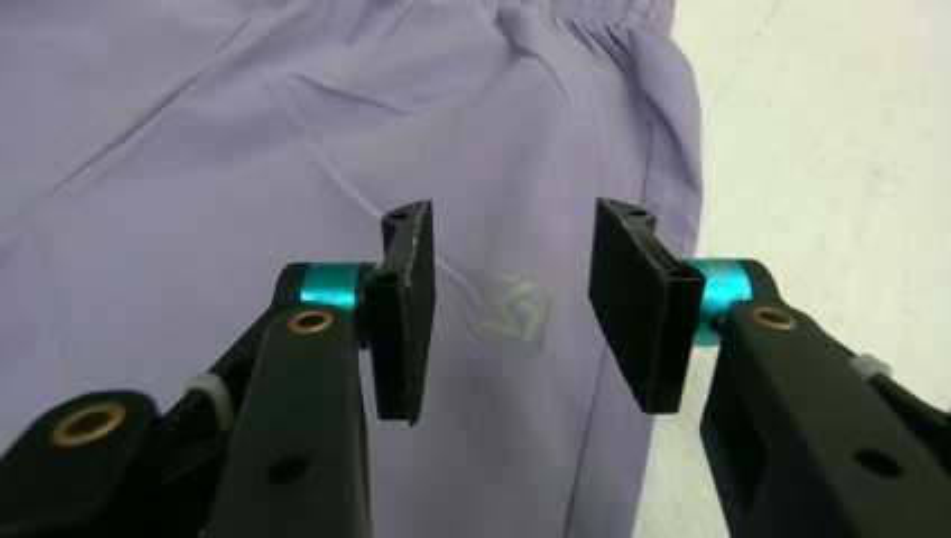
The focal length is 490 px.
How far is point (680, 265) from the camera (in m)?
0.084
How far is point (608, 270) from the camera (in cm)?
10.4
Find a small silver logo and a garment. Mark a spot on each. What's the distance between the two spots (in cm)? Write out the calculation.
Small silver logo: pixel (519, 323), depth ≈ 15.0 cm
Garment: pixel (225, 126), depth ≈ 19.5 cm
Offset across the image ≈ 13.6 cm
Depth offset = 19.5 - 15.0 = 4.5 cm
Distance = sqrt(offset across the image^2 + depth offset^2) = sqrt(13.6^2 + 4.5^2) = 14.3 cm
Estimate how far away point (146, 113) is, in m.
0.201
